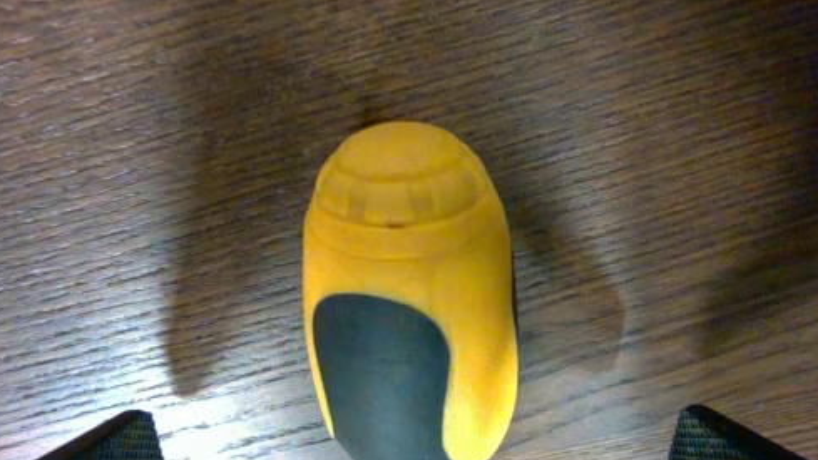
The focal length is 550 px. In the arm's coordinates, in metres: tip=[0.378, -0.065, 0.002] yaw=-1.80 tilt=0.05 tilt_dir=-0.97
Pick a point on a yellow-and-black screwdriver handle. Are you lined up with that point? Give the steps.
Yellow-and-black screwdriver handle: at (409, 295)
Going straight down, the gripper lands at: (414, 437)
Gap right in the picture: about -0.001 m
Gap up in the picture: about 0.039 m
Picture right, in the arm's axes = (cos(yaw), sin(yaw)) = (cos(-1.80), sin(-1.80)) = (-0.227, -0.974)
Picture up, in the arm's axes = (-sin(yaw), cos(yaw)) = (0.974, -0.227)
Move = gap right * picture right + gap up * picture up = -0.001 * (-0.227, -0.974) + 0.039 * (0.974, -0.227) = (0.038, -0.008) m
Goal = tip + move = (0.378, -0.065) + (0.038, -0.008) = (0.416, -0.073) m
Distance to move = sqrt(0.038^2 + (-0.008)^2) = 0.039 m
Lined up (within 0.02 m)? 0.039 >= 0.02, so no
